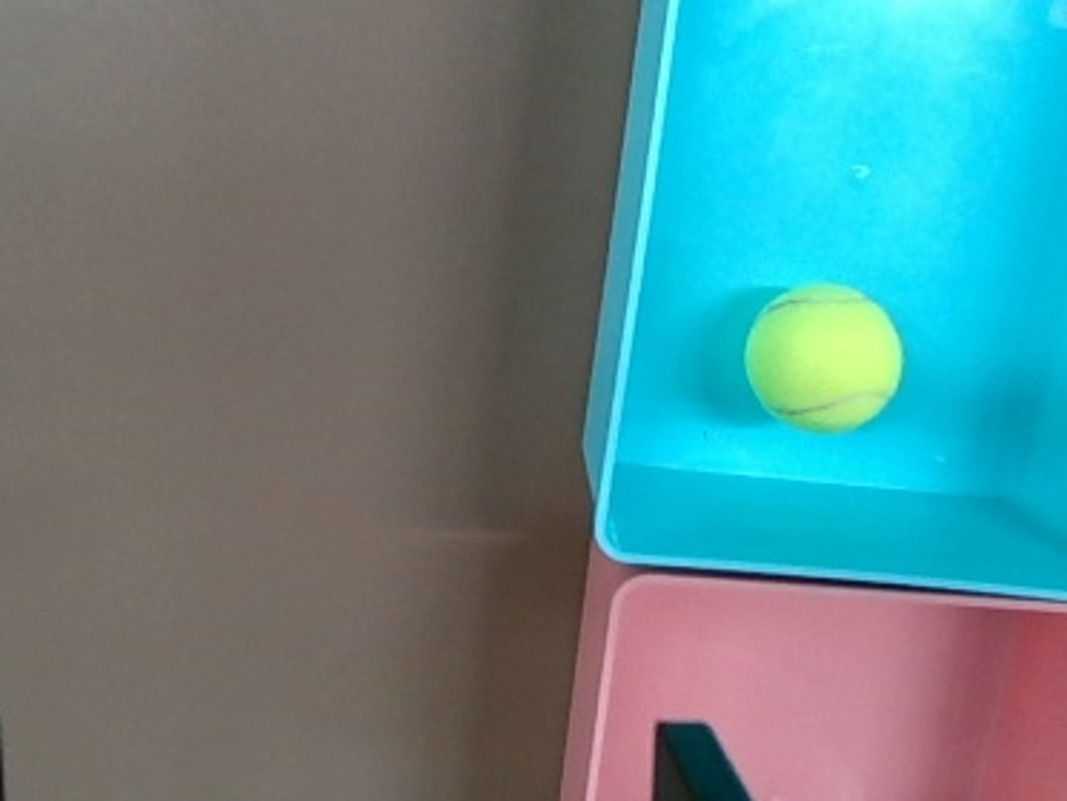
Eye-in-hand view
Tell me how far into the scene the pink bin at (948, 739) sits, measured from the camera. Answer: 57.2 centimetres
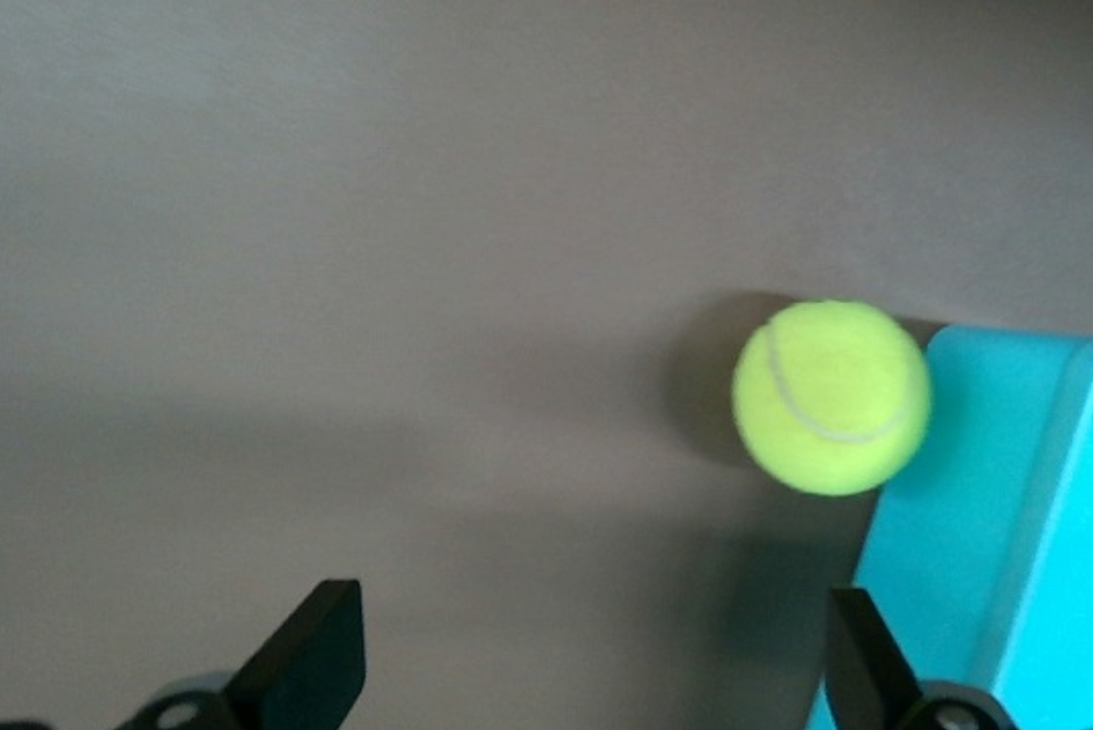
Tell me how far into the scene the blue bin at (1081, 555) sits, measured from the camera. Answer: 34.3 centimetres
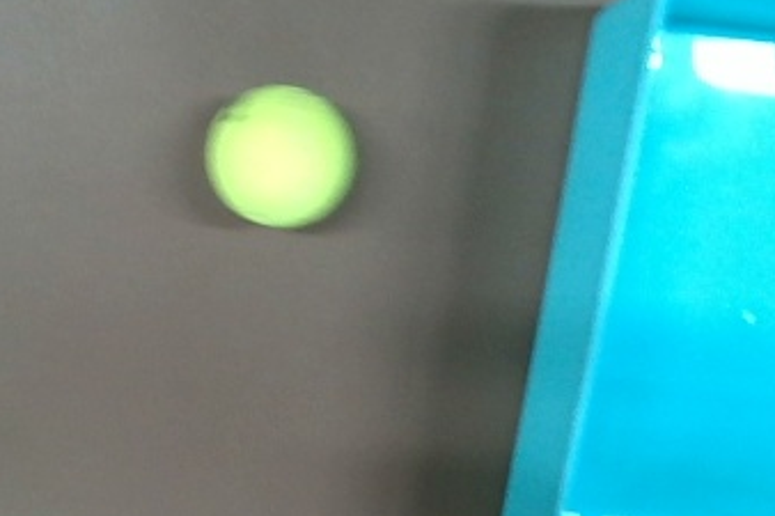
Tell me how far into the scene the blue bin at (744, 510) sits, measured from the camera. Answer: 50.1 centimetres
